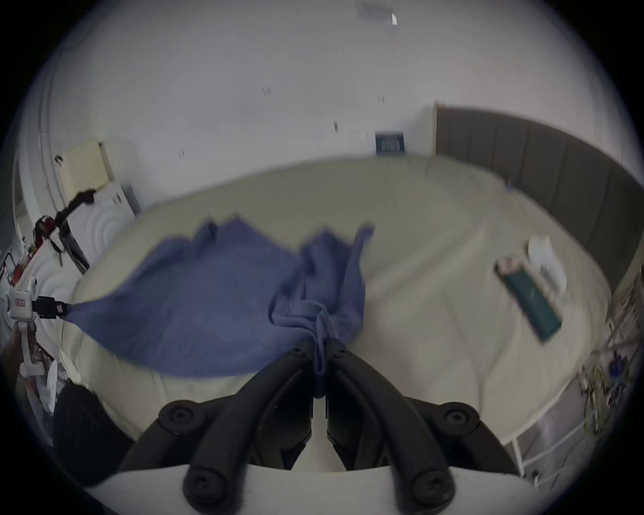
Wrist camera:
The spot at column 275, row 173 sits 83.8cm from the camera.
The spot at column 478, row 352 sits 15.7cm from the camera.
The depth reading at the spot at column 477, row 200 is 38.9cm.
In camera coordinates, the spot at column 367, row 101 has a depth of 79.3cm.
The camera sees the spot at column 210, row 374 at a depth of 17.3cm.
